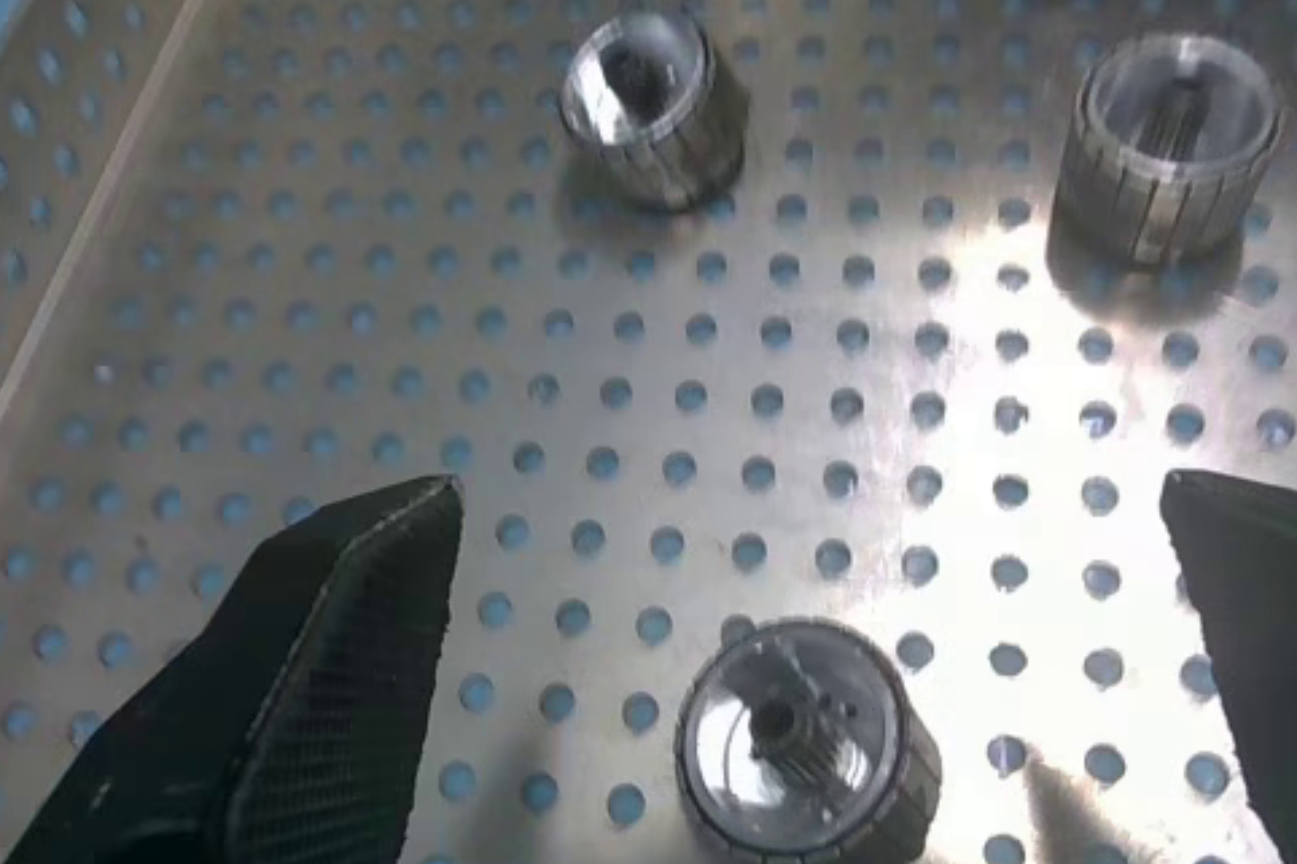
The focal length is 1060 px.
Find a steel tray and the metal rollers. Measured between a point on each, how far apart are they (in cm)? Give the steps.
Steel tray: pixel (647, 574), depth ≈ 18.3 cm
Metal rollers: pixel (805, 757), depth ≈ 15.6 cm
Gap across the image ≈ 3.4 cm
Depth gap = 18.3 − 15.6 = 2.7 cm
Total distance = √(gap across the image² + depth gap²) = √(3.4² + 2.7²) = 4.3 cm
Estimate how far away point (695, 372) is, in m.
0.199
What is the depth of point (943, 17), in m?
0.224
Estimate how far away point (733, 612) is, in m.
0.177
